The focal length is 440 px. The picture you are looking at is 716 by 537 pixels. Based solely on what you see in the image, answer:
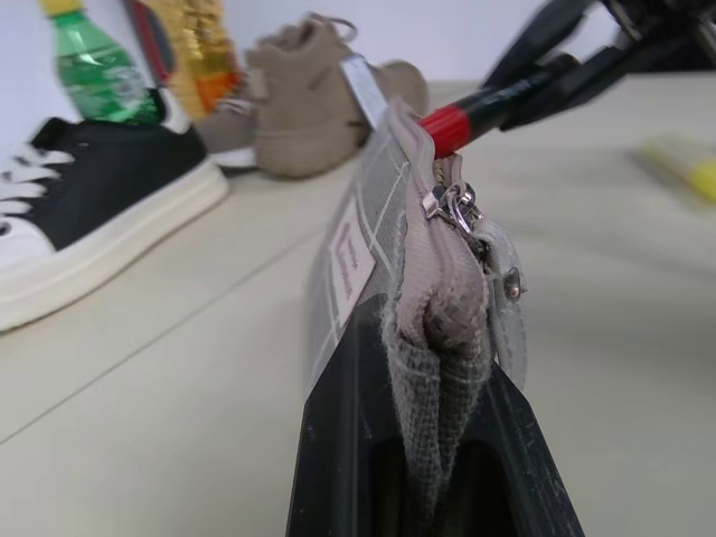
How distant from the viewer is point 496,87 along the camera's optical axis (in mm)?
189

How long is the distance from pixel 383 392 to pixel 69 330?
11.72 inches

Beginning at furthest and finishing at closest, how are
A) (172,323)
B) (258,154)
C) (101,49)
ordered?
1. (258,154)
2. (101,49)
3. (172,323)

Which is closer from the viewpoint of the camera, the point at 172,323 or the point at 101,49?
the point at 172,323

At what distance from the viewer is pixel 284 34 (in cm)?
42.5

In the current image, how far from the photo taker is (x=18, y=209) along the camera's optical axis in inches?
11.98

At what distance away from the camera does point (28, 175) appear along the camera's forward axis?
0.315 m

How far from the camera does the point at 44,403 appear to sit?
23.3 cm

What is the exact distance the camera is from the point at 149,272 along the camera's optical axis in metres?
0.339

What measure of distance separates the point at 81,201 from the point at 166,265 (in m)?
0.075

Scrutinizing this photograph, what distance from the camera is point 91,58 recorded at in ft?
1.120

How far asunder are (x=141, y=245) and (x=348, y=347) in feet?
1.108

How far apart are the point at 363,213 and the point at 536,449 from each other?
0.313 ft

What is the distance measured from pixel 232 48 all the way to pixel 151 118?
0.718ft

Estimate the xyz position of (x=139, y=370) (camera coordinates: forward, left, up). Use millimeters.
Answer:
(240, 119, -54)

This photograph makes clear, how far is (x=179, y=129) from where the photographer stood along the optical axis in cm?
38.5

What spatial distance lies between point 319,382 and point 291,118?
37.5 cm

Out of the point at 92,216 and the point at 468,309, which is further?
the point at 92,216

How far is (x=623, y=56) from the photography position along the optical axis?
0.617 feet

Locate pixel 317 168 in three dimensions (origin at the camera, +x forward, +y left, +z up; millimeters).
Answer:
(425, 39, 99)

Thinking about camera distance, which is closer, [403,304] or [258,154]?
[403,304]

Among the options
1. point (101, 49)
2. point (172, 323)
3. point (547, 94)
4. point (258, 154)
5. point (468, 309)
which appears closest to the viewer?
point (468, 309)

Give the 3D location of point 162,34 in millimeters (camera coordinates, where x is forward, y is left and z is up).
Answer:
(514, 229, 279)
